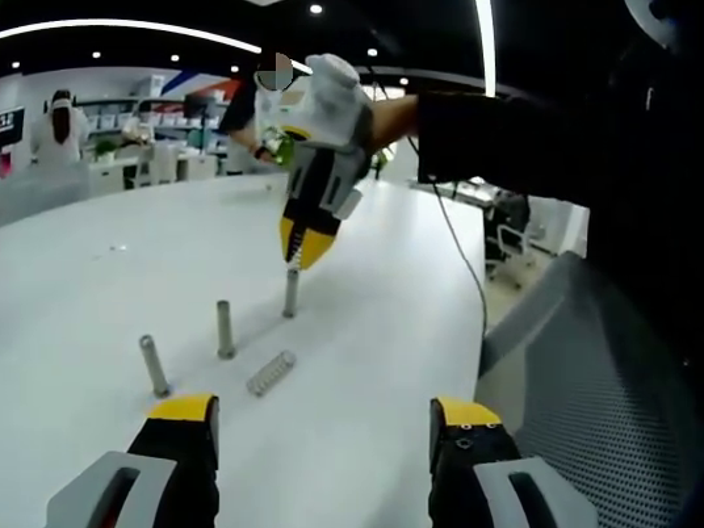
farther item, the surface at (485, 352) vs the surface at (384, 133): The surface at (485, 352).
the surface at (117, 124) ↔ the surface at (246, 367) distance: 5.170 metres.
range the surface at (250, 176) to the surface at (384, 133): 1.298 metres.
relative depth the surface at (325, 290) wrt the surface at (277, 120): 0.175 metres.
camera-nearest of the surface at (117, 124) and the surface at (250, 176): The surface at (250, 176).
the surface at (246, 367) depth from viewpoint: 0.225 metres.
